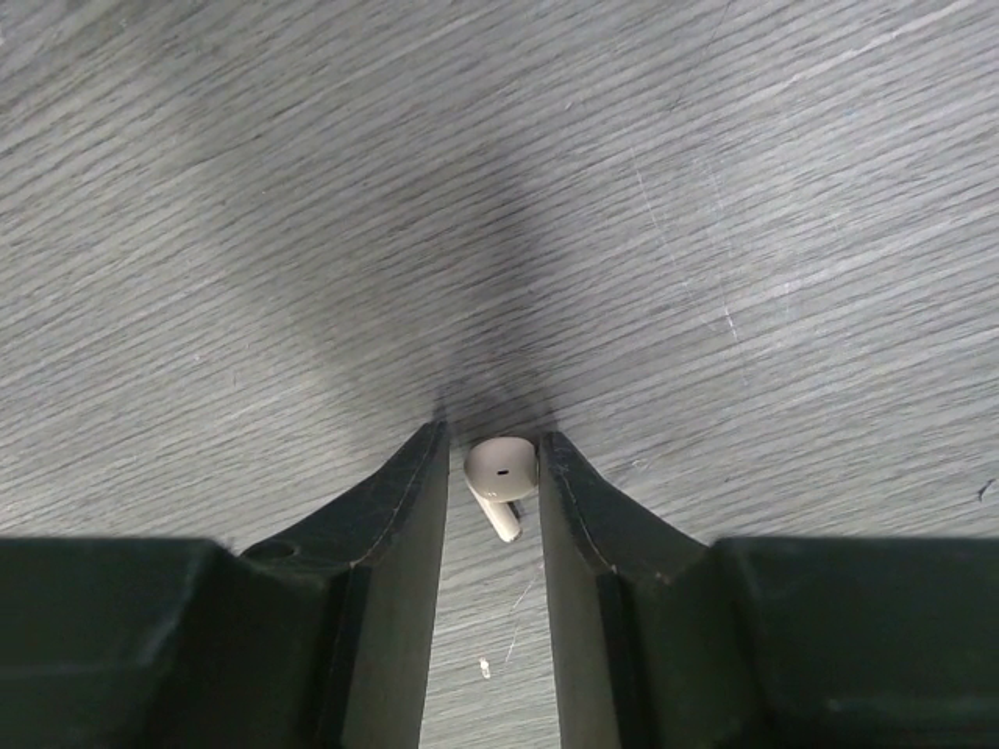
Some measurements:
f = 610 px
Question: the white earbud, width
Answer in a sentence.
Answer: The white earbud measures 1.4 centimeters across.

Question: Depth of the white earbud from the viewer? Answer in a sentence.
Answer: The camera sees the white earbud at a depth of 14.3 centimeters.

